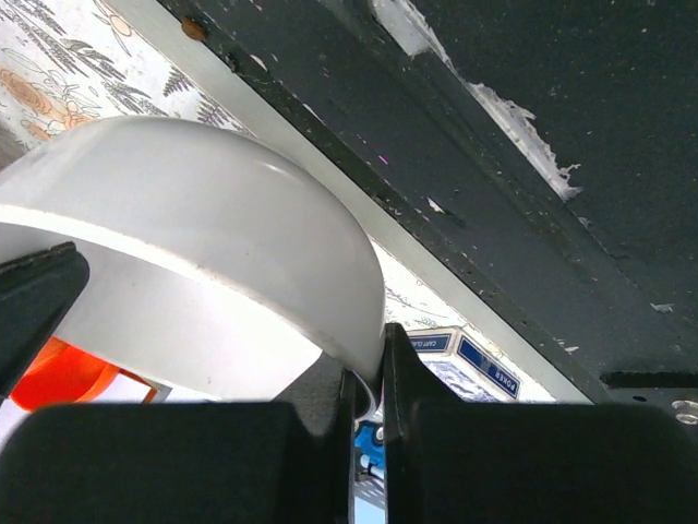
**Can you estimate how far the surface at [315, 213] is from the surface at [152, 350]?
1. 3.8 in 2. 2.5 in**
1

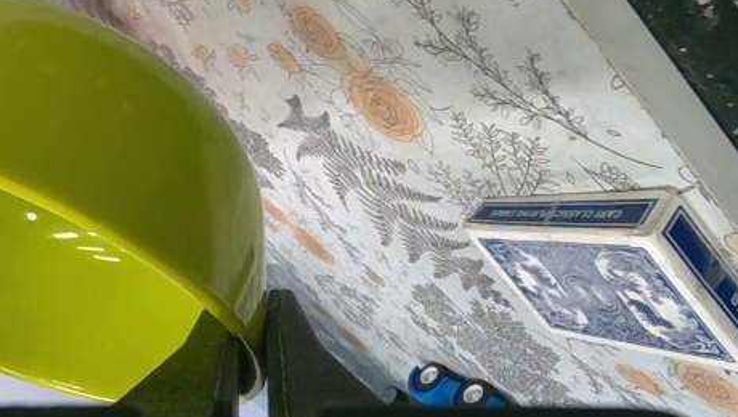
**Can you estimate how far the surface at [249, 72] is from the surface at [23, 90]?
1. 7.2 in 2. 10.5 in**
2

